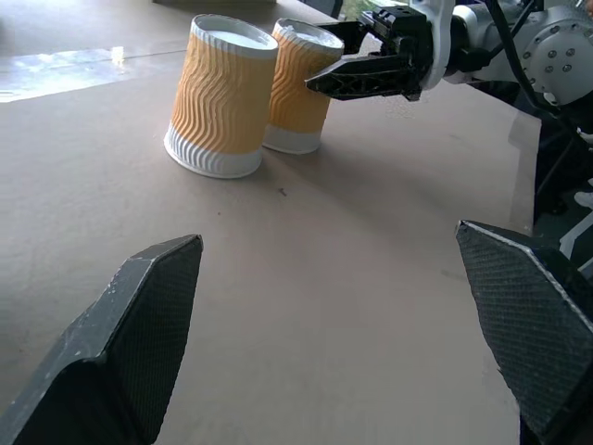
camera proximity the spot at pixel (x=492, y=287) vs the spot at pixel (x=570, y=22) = the spot at pixel (x=492, y=287)
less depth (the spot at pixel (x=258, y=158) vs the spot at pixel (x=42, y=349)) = the spot at pixel (x=42, y=349)
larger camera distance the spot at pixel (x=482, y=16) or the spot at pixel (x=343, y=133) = the spot at pixel (x=343, y=133)
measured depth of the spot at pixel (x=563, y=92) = 29.6 cm
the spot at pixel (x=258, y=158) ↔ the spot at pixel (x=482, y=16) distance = 20.3 cm
